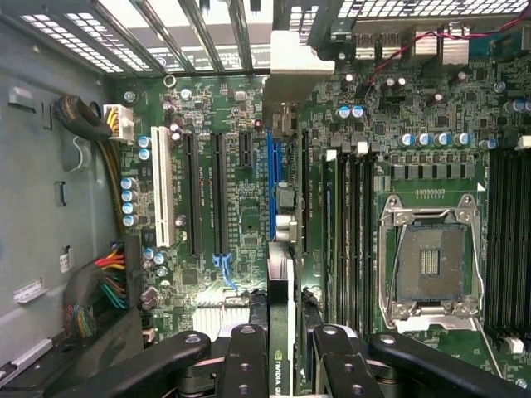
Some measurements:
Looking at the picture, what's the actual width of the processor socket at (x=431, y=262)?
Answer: 7.6 cm
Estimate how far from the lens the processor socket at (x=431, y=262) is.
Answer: 24.6 cm
